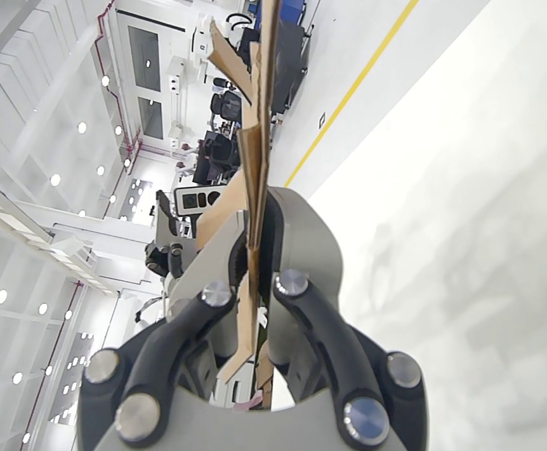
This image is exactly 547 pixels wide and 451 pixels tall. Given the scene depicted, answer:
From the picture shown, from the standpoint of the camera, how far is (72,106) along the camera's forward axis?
5242 mm

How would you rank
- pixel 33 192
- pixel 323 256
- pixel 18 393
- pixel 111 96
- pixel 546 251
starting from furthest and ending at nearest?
pixel 111 96
pixel 18 393
pixel 33 192
pixel 546 251
pixel 323 256

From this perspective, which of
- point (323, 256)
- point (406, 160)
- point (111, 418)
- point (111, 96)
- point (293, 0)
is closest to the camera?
point (111, 418)

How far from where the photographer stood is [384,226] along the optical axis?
1.337 feet

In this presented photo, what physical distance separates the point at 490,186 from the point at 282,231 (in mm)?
251

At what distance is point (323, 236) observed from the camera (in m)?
0.098

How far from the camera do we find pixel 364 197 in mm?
471

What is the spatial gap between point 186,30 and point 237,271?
725.3 cm

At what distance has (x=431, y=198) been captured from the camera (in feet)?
1.082

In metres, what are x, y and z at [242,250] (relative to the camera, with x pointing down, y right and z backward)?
(0.009, -0.012, -0.106)

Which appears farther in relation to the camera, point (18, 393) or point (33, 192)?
point (18, 393)

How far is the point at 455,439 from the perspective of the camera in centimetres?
24.9

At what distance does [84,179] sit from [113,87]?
7.013 feet

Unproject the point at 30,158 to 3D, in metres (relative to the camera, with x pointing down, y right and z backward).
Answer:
(-1.042, -3.859, -4.485)

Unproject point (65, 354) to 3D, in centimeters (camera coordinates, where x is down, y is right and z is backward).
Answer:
(282.7, -457.7, -643.3)

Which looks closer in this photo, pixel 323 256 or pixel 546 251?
pixel 323 256

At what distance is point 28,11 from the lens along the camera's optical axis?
366.4 centimetres

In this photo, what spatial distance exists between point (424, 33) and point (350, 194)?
1306mm

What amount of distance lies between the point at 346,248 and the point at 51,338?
8.026 m

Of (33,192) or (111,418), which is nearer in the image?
(111,418)

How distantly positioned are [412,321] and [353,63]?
2152mm

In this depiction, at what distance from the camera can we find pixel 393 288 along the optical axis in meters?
0.367

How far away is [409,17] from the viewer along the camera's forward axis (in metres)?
1.489
